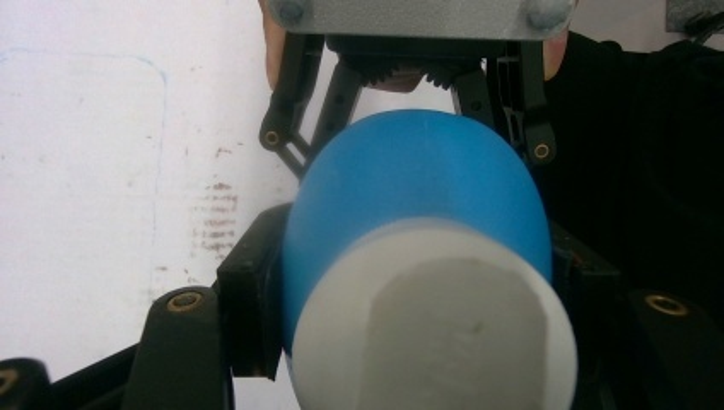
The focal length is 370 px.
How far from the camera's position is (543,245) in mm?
77

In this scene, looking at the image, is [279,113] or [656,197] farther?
[656,197]

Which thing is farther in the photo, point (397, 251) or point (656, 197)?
point (656, 197)

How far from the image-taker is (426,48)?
0.376 ft

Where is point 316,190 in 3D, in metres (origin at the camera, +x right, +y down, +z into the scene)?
(-0.009, -0.003, 0.073)

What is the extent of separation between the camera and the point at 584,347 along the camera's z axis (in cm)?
7.2

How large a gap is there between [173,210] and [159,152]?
5.7 cm

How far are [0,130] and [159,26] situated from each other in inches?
7.07

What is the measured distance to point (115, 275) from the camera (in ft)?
1.137

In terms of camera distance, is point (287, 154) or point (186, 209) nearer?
point (287, 154)

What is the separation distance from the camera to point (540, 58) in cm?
12.1

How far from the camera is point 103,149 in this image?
13.73 inches

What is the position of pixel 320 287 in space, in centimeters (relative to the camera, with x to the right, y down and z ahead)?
(-0.7, 1.3, 5.8)

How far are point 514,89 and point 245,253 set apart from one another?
107 millimetres

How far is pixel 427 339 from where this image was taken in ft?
0.173

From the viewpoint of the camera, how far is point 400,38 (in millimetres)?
113

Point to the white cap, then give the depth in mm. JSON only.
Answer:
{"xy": [431, 328], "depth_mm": 53}

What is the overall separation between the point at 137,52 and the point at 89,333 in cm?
27.0
